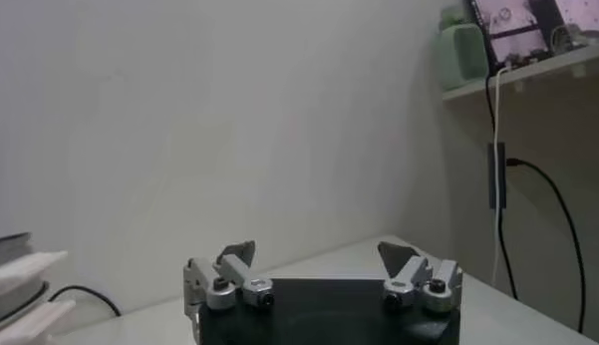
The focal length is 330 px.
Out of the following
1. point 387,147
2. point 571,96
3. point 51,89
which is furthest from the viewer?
point 571,96

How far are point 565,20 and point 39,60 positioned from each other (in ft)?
3.773

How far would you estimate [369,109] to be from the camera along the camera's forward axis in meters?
0.713

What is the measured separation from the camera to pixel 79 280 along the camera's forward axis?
60.4 cm

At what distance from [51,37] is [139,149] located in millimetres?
245

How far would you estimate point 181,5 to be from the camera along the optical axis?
2.038ft

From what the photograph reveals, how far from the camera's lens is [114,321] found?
604mm

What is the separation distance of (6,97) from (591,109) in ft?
4.219

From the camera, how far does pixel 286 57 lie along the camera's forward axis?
26.26 inches

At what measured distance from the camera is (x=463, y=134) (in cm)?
77.0

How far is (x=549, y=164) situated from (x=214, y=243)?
2.716 ft

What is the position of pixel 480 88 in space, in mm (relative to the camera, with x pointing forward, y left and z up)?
(652, -367, 170)

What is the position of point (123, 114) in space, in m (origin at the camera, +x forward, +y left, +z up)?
(0.608, 0.329, 0.109)

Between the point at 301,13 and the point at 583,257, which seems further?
the point at 583,257

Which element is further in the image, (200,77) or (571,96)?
(571,96)

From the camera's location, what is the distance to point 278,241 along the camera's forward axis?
2.245ft

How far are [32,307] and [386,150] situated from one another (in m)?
0.641

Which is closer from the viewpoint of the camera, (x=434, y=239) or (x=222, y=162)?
(x=222, y=162)

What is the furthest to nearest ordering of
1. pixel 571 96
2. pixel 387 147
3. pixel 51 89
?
pixel 571 96 > pixel 387 147 > pixel 51 89

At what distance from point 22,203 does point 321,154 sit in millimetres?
562

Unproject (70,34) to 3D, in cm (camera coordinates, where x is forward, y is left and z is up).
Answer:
(59.0, 41.6, 25.0)

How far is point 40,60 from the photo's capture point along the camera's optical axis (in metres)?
0.582

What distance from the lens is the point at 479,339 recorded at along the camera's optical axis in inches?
13.73
